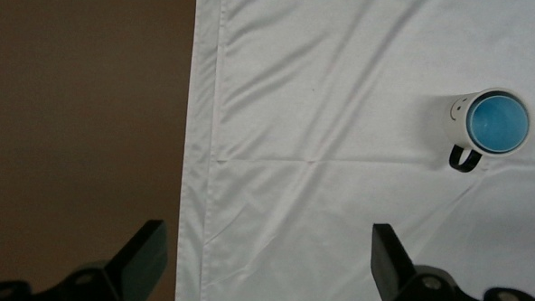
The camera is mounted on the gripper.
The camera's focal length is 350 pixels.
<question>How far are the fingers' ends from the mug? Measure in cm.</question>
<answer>41.2 centimeters</answer>
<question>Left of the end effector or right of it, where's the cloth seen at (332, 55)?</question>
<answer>right</answer>
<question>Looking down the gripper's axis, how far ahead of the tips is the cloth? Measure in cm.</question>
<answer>41.2 centimeters</answer>
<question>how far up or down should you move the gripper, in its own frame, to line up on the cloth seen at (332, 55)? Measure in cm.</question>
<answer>up 10.9 centimeters</answer>
